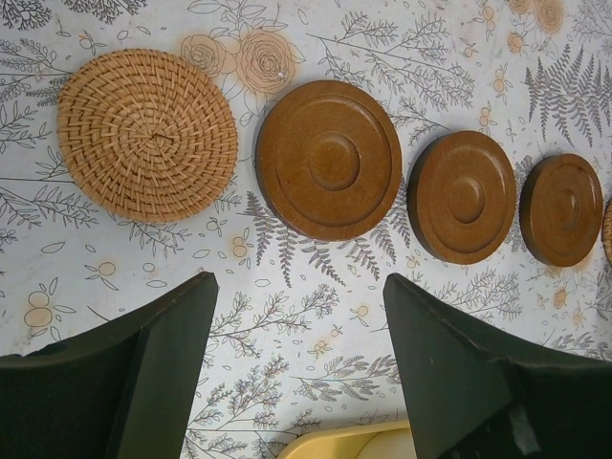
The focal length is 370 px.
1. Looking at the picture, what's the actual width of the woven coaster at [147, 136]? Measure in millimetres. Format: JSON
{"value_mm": 95}
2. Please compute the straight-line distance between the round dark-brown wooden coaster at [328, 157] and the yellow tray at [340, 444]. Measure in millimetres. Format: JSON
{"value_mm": 213}
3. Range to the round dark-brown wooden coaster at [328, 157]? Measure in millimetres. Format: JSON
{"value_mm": 258}
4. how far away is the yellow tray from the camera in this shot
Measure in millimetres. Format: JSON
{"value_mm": 279}
